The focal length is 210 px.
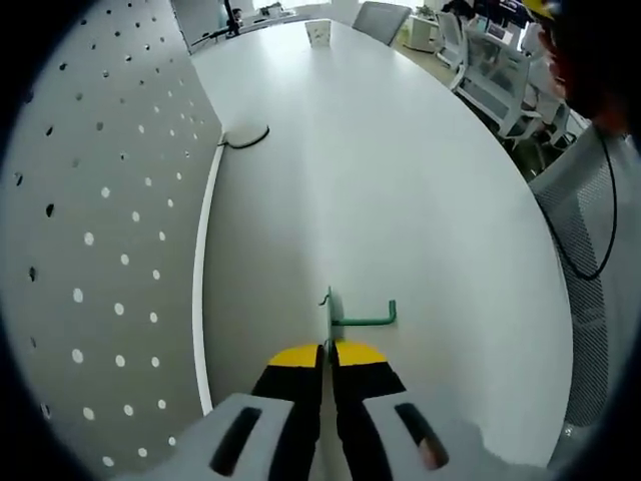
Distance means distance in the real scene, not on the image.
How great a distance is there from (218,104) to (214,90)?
0.099 metres

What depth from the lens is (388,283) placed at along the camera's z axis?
0.441 feet

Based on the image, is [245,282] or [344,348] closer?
[344,348]

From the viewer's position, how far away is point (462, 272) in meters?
0.131

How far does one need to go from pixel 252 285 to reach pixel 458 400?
0.170 m

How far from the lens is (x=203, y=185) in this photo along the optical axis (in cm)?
16.7

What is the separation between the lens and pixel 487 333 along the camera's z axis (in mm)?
110

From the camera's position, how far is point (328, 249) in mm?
148

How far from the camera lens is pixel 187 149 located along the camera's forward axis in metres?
0.138

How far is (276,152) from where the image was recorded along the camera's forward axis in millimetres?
193

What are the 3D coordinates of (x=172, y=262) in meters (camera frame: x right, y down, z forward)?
(-0.101, 0.012, 0.115)

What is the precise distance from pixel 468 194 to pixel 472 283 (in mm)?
83

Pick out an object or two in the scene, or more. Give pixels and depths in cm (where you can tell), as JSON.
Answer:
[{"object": "small white box", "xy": [318, 30]}, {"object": "white table", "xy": [401, 180], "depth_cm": 16.7}, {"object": "black cable", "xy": [245, 147]}, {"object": "white pegboard", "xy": [90, 251]}, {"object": "green hook", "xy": [369, 322], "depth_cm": 12.4}]

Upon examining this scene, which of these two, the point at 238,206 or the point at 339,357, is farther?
the point at 238,206

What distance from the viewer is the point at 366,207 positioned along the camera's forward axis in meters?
0.159

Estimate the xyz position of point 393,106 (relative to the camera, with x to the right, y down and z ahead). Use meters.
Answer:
(0.088, -0.174, 0.217)

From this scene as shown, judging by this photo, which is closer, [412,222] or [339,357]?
[339,357]

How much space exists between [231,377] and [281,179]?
16.2 cm
